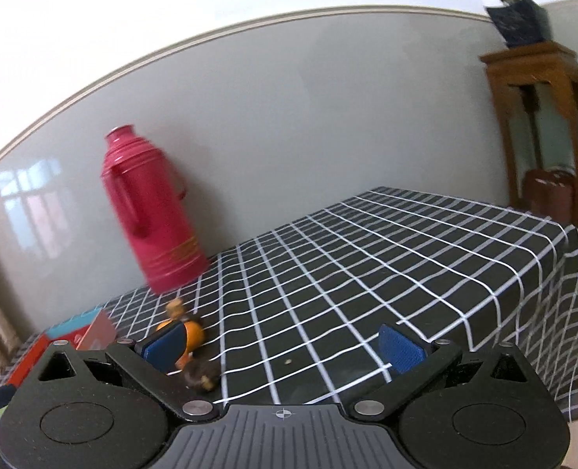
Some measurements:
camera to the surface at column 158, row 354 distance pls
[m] 0.094
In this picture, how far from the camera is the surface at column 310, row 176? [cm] 72.9
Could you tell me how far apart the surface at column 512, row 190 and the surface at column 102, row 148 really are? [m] 1.254
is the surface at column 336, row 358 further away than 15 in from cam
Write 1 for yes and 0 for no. 0
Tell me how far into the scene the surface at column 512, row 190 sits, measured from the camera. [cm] 79.2
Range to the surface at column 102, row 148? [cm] 59.7
